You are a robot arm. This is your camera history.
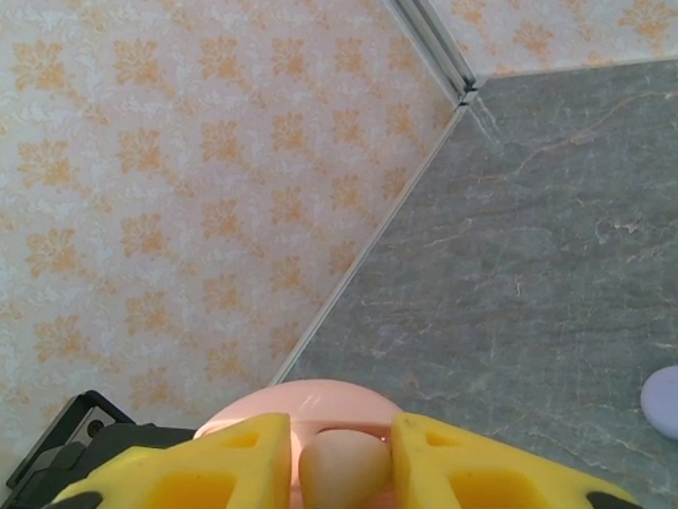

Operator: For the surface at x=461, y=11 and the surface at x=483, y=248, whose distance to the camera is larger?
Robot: surface at x=461, y=11
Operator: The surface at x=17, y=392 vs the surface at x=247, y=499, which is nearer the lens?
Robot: surface at x=247, y=499
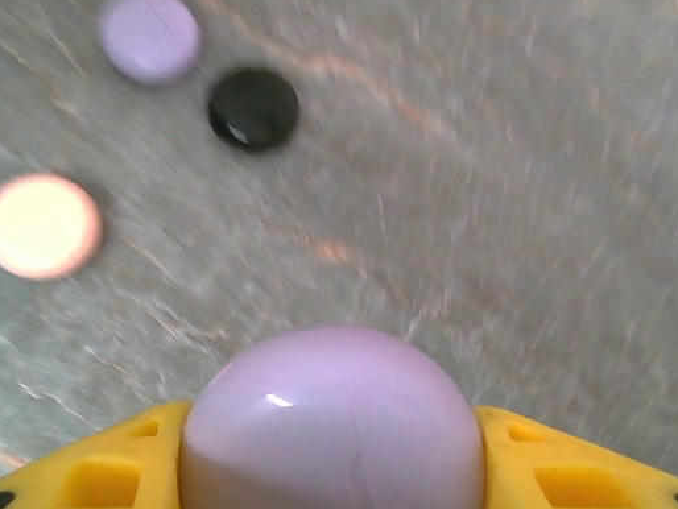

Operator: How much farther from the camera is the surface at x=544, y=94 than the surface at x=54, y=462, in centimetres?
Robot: 26.5
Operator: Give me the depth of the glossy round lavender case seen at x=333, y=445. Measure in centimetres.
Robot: 7.3
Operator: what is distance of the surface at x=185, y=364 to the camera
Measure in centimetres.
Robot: 25.7
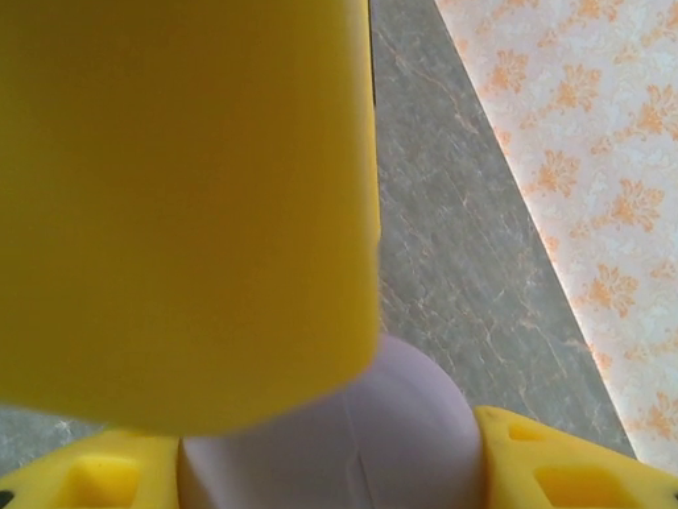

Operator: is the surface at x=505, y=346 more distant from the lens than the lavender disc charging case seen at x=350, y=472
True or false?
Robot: True.
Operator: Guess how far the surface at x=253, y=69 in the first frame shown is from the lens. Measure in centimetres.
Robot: 62.9
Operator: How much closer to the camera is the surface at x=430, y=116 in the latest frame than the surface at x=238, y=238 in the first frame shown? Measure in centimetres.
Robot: 9.5
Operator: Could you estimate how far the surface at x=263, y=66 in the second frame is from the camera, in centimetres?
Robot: 29.4
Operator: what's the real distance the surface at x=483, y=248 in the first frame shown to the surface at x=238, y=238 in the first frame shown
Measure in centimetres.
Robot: 30.4
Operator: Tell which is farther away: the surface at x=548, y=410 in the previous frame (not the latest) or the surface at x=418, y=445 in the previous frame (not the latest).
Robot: surface at x=548, y=410 in the previous frame (not the latest)
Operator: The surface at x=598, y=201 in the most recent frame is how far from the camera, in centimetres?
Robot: 55.7
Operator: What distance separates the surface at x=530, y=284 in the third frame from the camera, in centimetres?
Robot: 54.6
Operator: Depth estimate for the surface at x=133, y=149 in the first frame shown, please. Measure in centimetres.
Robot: 57.0
